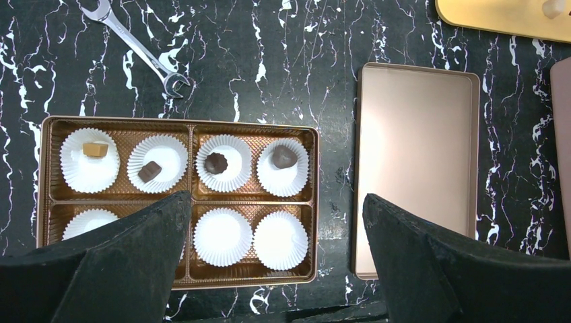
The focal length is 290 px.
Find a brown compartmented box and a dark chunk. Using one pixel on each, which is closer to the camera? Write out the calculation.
Brown compartmented box: pixel (62, 203), depth ≈ 33.0 cm
Dark chunk: pixel (151, 169), depth ≈ 37.1 cm
Comparison: 33.0 < 37.1
Answer: brown compartmented box
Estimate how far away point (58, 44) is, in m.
0.372
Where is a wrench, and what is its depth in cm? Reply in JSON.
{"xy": [102, 16], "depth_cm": 37.8}
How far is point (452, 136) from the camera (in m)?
0.464
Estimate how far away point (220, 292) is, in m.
0.404
